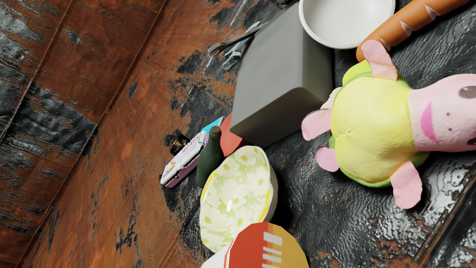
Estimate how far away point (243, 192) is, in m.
0.561
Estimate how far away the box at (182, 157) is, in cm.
90.7
